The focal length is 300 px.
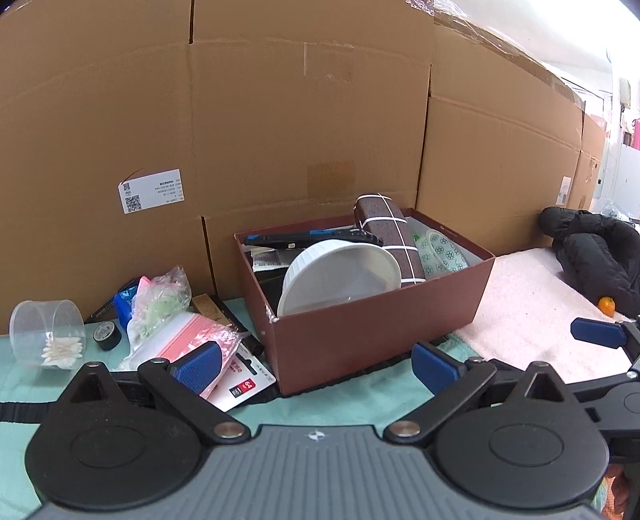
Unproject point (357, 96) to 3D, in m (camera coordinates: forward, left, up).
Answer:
(0.338, -0.055, 0.227)

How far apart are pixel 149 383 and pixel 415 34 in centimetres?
48.2

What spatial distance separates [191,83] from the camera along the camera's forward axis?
259 mm

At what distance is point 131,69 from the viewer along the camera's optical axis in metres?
0.221

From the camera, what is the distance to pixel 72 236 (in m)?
0.283

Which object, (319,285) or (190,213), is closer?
(319,285)

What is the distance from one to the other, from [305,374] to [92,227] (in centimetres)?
30.7

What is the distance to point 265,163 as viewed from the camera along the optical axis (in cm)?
34.2

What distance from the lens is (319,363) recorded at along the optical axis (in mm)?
274

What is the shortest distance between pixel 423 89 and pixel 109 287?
53.0 centimetres

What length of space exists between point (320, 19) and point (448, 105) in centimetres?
24.7

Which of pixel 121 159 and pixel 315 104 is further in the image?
pixel 315 104

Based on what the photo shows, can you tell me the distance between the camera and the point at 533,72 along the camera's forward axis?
401 millimetres

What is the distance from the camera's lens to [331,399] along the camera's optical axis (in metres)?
0.280

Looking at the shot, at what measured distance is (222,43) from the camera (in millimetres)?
245

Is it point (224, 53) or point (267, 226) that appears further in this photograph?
point (267, 226)

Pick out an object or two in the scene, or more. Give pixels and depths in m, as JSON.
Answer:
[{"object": "pink towel", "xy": [532, 316], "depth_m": 0.379}, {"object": "cardboard wall", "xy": [280, 120], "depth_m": 0.321}, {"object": "teal cloth", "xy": [340, 404], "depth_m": 0.274}, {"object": "brown box", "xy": [372, 320], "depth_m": 0.274}]

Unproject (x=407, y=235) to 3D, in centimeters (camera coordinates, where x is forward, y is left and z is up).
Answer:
(33.0, -10.5, 4.1)
